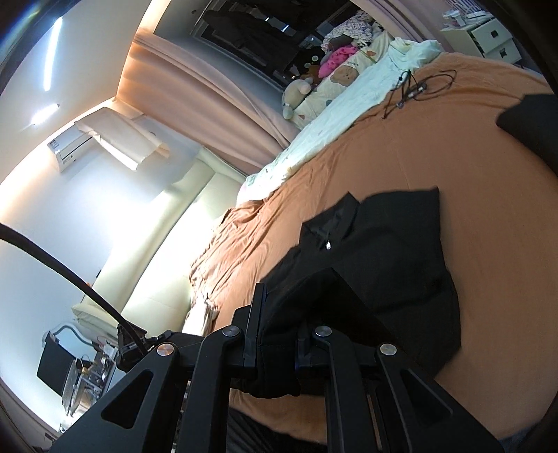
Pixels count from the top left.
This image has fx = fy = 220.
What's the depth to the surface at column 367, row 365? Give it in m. 0.066 m, roughly.
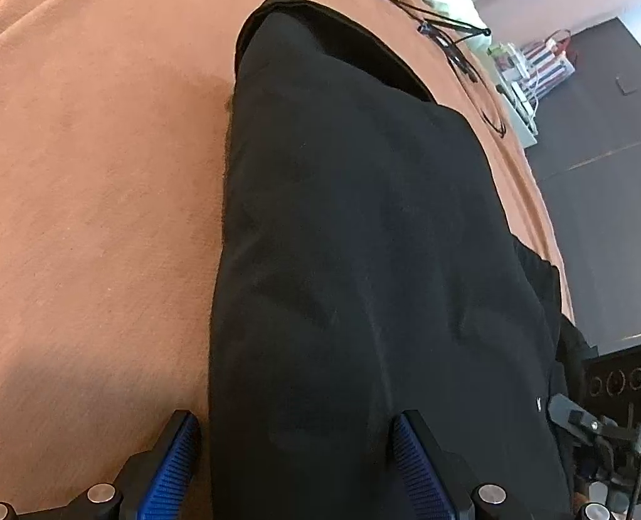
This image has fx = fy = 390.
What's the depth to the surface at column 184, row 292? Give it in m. 0.127 m, roughly.
